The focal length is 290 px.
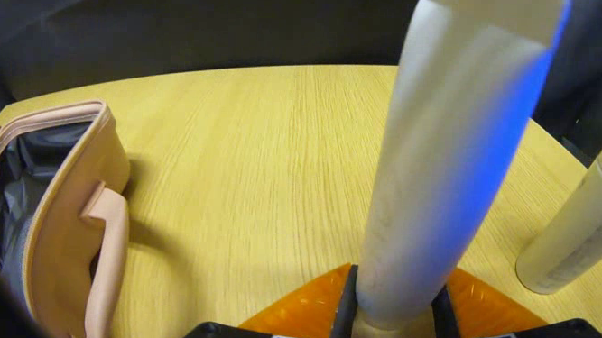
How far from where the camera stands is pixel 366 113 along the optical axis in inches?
11.58

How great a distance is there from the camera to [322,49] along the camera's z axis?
386 mm

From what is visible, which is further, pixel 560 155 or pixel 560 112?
pixel 560 112

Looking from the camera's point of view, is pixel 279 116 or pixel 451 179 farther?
pixel 279 116

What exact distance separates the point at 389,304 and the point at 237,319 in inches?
3.55

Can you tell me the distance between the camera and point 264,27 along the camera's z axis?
0.36 m

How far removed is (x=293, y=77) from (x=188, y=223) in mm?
265

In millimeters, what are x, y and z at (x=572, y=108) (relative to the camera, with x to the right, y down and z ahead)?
(542, -135, 373)

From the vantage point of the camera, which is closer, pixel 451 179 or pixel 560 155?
pixel 451 179

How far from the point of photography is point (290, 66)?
403 millimetres

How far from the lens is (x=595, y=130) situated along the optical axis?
329 mm

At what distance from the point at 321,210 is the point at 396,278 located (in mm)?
111

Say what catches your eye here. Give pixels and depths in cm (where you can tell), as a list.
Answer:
- tube [457, 150]: 5.5 cm
- suitcase [63, 214]

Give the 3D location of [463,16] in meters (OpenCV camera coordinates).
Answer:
(0.032, -0.037, 0.045)

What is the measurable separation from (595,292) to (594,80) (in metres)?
0.54

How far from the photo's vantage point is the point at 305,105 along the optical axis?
1.025ft

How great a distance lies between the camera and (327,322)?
0.302 feet

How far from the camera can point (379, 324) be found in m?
0.12
